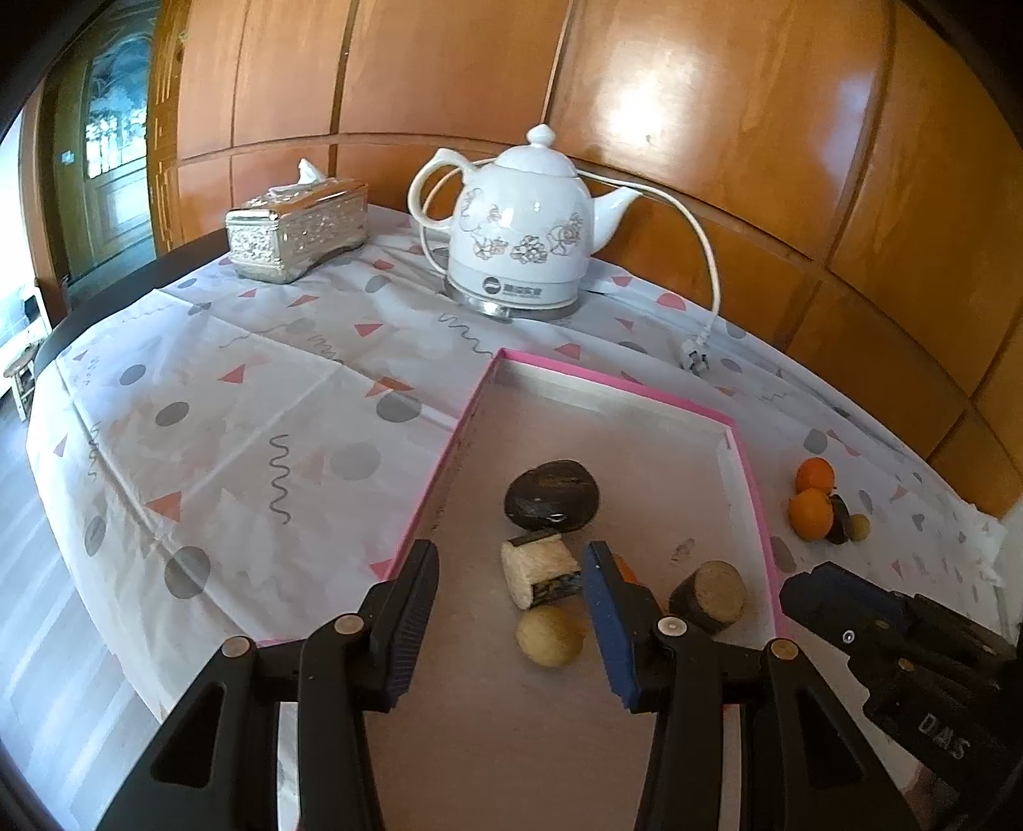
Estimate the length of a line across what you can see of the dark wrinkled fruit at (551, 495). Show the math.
Actual size ~ 4.6 cm
Opposite edges: (505, 495), (598, 495)
Apparent size = 598 - 505 = 93 px
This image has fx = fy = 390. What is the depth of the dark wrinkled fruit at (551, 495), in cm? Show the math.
Depth = focal length * actual size / apparent size = 390 * 4.6 / 93 = 19.3 cm
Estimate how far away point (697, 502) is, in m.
0.24
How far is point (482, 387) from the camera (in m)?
0.24
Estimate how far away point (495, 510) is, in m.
0.21
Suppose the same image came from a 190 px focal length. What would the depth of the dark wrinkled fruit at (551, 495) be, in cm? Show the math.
Depth = focal length * actual size / apparent size = 190 * 4.6 / 93 = 9.4 cm
